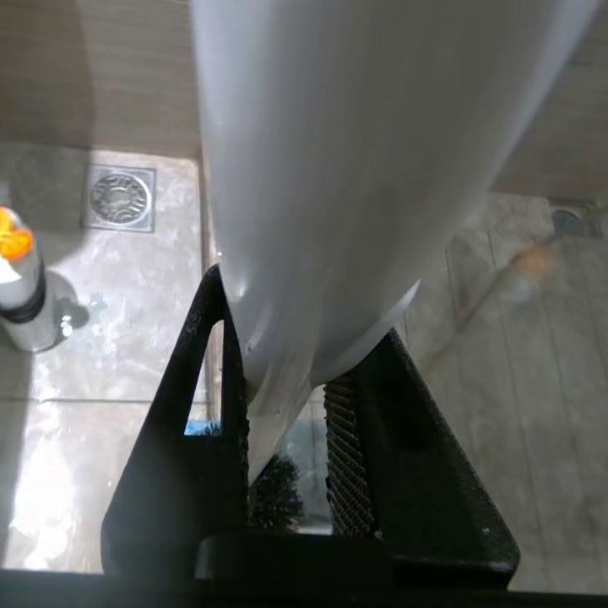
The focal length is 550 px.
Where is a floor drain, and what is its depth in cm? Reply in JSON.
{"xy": [119, 201], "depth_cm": 77.5}
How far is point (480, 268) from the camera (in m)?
0.842
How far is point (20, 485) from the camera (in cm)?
63.1
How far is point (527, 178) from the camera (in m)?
0.876
